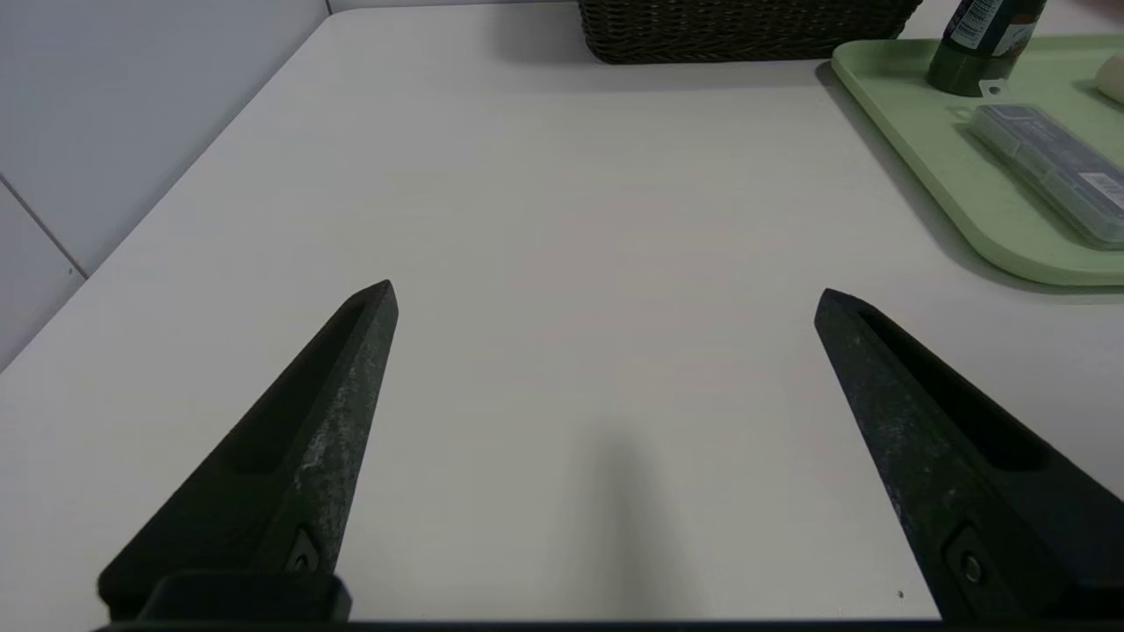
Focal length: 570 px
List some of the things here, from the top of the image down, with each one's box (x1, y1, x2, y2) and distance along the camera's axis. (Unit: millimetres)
dark green bottle: [927, 0, 1047, 97], 346 mm
green tray: [832, 35, 1124, 286], 280 mm
clear plastic case: [970, 104, 1124, 248], 274 mm

